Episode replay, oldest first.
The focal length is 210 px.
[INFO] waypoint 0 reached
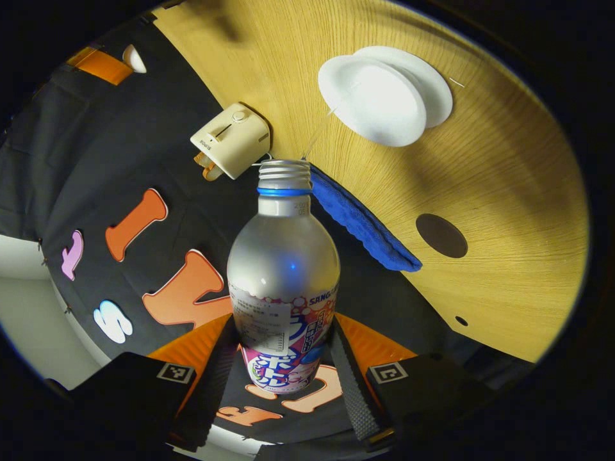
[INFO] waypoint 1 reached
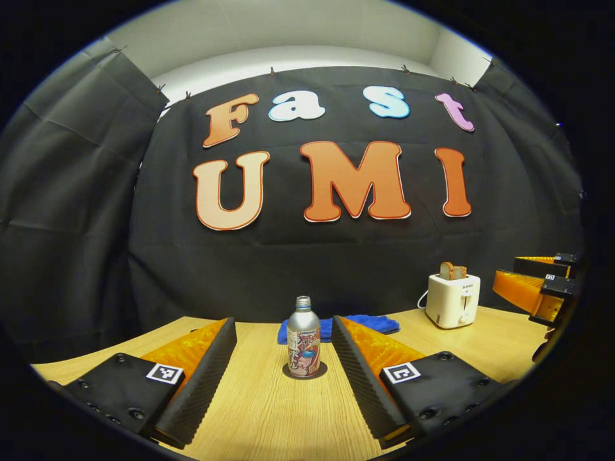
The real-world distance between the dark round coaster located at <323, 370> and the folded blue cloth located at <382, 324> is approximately 26.7 cm.
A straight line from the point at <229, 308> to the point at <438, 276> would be 75.1 cm long.
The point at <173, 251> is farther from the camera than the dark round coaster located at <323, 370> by 31.2 cm.
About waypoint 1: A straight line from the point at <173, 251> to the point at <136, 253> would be 16.7 cm long.
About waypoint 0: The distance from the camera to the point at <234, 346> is 10.7 cm.
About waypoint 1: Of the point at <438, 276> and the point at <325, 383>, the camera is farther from the point at <438, 276>.
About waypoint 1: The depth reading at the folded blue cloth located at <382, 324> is 52.3 cm.
